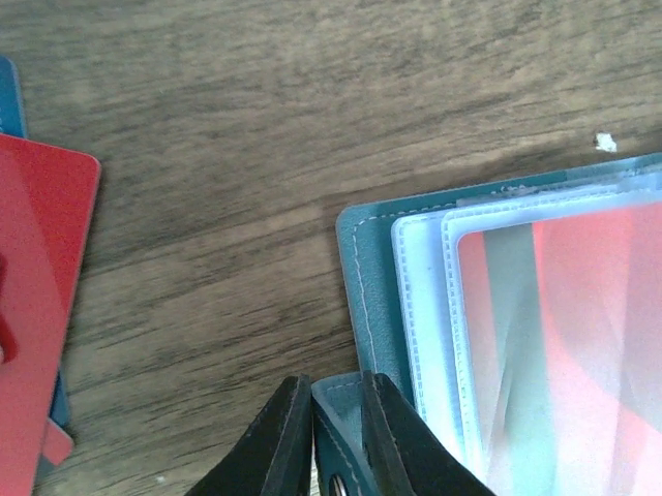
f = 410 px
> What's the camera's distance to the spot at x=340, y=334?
10.1 cm
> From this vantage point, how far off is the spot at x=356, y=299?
9.9 cm
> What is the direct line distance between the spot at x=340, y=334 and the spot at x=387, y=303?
1.4 cm
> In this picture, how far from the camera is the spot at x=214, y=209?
9.6 cm
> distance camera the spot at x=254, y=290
9.8 cm
